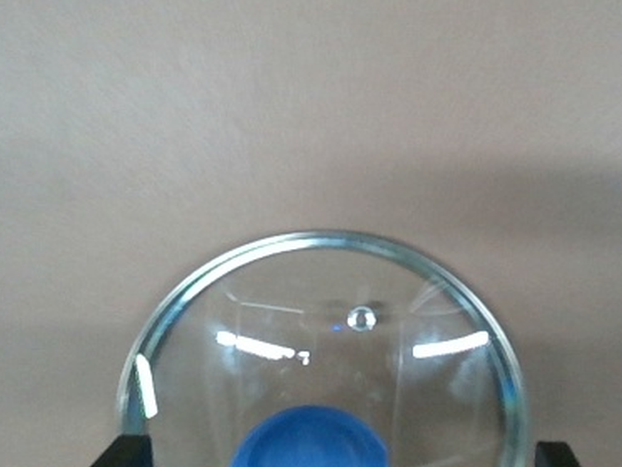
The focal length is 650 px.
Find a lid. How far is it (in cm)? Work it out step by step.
Location: (321, 384)
Endpoints: (122, 423), (525, 423)
Size in the image = 525 - 122 = 403 px
Physical size ≈ 17.2 cm
Depth = focal length × physical size / size in the image = 650 × 17.2 / 403 = 27.7 cm
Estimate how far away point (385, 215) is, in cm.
26.7
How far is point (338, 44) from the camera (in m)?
0.258
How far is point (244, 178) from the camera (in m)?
0.264
